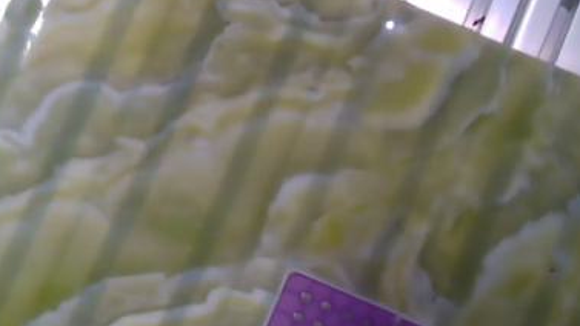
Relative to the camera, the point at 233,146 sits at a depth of 34 centimeters.
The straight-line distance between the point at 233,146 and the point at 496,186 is 13 centimeters.
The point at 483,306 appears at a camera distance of 33 centimeters.
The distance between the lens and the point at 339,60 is 34 centimeters.
